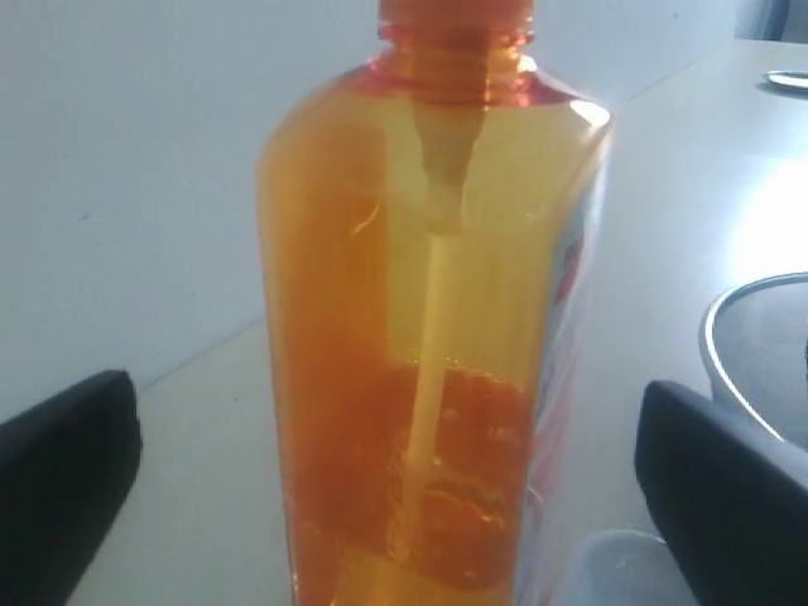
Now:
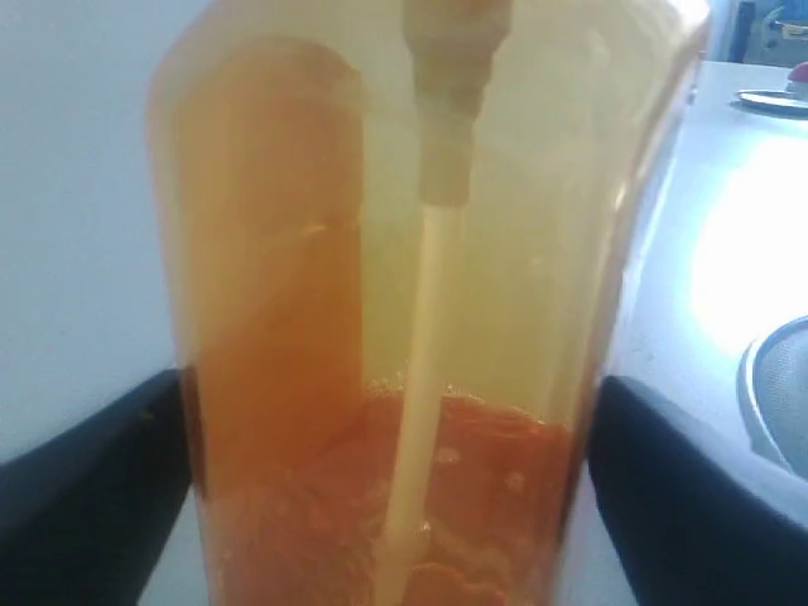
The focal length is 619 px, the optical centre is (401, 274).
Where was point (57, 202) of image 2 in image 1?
[182, 196]
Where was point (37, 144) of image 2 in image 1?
[171, 153]
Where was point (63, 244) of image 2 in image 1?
[185, 227]
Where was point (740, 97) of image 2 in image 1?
[769, 79]
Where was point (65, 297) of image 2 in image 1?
[185, 267]
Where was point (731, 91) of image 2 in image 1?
[761, 72]
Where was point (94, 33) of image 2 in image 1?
[211, 69]
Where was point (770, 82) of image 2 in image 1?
[801, 63]
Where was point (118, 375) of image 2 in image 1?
[218, 329]
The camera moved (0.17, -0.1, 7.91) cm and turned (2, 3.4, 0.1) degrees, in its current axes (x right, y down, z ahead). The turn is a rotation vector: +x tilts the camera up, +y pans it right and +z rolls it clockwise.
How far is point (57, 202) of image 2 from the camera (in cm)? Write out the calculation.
Same point in image 1: (182, 196)
Lens distortion: small
Without the rotation = (182, 196) rotated by (-2, -3.4, -0.1) degrees = (141, 217)
Shift in x = 141 − 57 = 84 px
Pixels from centre = 141 − 401 = -260 px
Depth = (focal length × move right − pixels from centre × move ahead) / shift = (619 × 0.17 − (-260) × 7.91) / 84 = (105.23 − (-2056.6)) / 84 = 2161.83 / 84 = 25.7 cm
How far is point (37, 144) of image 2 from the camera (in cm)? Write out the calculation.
Same point in image 1: (171, 153)
Lens distortion: small
Without the rotation = (171, 153) rotated by (-2, -3.4, -0.1) degrees = (130, 173)
Shift in x = 130 − 37 = 93 px
Pixels from centre = 130 − 401 = -271 px
Depth = (focal length × move right − pixels from centre × move ahead) / shift = (619 × 0.17 − (-271) × 7.91) / 93 = (105.23 − (-2143.61)) / 93 = 2248.84 / 93 = 24.2 cm
